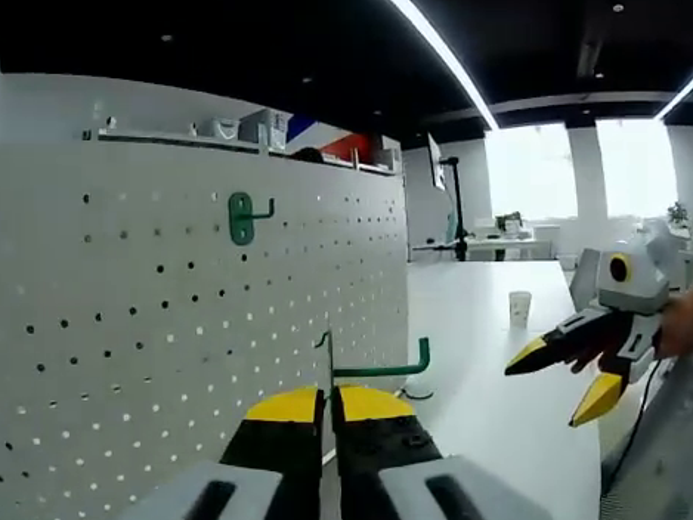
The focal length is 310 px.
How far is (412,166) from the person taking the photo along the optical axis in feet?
17.667

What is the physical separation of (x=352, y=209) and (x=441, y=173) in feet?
6.707

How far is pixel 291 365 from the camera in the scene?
303 mm

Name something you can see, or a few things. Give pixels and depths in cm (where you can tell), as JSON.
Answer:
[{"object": "green hook", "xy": [399, 370]}, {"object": "white pegboard", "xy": [67, 324], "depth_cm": 13.4}]

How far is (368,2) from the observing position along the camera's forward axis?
1896 millimetres

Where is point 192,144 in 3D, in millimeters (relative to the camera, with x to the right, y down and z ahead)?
(-1209, -912, 2140)

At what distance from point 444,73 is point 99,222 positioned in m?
4.095

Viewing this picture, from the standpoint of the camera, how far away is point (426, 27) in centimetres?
195.4

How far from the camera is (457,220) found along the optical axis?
88.92 inches

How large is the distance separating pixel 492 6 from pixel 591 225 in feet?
14.231

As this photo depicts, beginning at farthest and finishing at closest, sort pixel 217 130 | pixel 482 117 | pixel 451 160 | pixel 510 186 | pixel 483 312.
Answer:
pixel 510 186
pixel 482 117
pixel 217 130
pixel 451 160
pixel 483 312

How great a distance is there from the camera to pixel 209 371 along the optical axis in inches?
8.84

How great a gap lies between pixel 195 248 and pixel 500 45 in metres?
3.880

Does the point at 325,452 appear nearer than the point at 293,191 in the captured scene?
No

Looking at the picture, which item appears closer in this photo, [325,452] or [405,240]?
[325,452]

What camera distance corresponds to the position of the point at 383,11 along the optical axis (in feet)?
6.650

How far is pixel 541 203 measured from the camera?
4754 mm

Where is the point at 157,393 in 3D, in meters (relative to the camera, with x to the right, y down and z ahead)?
(-0.137, 0.102, 0.186)
